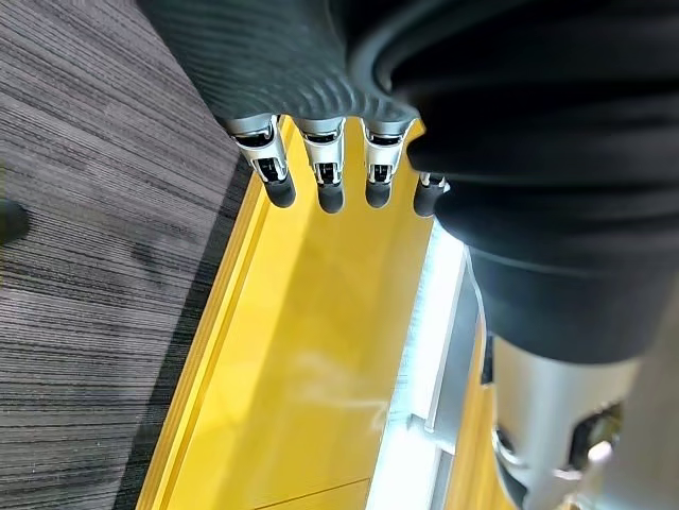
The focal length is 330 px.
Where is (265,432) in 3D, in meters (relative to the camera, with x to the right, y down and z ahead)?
(-0.102, 0.199, 0.418)

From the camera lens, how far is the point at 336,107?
0.082 meters

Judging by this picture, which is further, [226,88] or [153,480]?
[153,480]

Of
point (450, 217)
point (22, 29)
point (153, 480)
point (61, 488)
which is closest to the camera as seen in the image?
point (450, 217)

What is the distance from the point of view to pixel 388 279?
0.603m

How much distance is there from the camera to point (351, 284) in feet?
1.688

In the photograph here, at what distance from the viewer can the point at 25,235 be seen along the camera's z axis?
1.407 feet

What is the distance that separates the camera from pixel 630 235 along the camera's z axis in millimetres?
48

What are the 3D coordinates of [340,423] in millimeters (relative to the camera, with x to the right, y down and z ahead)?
(-11, 238, 531)

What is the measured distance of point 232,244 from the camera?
0.392 metres

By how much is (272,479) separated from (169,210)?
1.416ft

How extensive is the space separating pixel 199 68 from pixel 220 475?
0.424 meters

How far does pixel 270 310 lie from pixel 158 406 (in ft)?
1.056

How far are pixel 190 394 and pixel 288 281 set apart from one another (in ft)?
0.538

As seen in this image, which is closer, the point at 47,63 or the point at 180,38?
the point at 180,38

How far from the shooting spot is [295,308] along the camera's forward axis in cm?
43.3

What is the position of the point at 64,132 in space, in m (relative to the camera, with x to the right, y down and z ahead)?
(-0.381, -0.191, 0.447)

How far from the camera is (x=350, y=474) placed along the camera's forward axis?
575 millimetres

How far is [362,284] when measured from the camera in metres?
0.536

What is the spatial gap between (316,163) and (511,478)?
148 mm

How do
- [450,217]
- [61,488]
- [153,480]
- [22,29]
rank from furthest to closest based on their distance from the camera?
[61,488], [22,29], [153,480], [450,217]

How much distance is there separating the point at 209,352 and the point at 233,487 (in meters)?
0.170

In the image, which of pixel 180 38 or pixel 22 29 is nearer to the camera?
pixel 180 38
